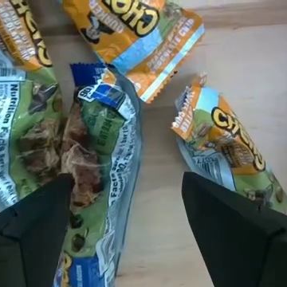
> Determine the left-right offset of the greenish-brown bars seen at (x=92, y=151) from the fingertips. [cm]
1.7 cm left
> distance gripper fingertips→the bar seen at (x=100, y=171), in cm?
1.5 cm
